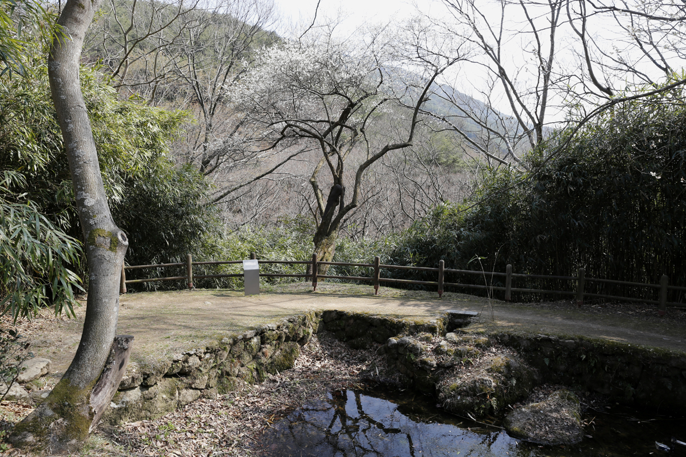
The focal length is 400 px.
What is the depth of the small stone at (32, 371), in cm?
411.7
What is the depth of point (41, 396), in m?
3.824
